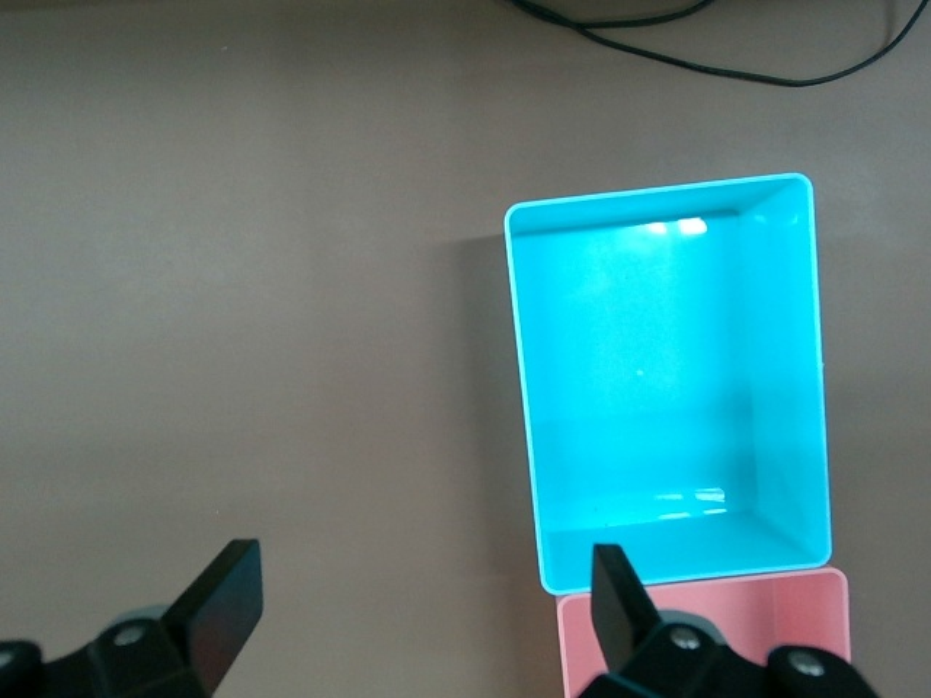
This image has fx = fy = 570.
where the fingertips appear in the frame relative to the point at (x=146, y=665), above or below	above
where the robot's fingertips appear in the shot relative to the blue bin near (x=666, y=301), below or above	below
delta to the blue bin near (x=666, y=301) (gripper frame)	20.2 cm to the right, 6.3 cm up and 37.8 cm forward
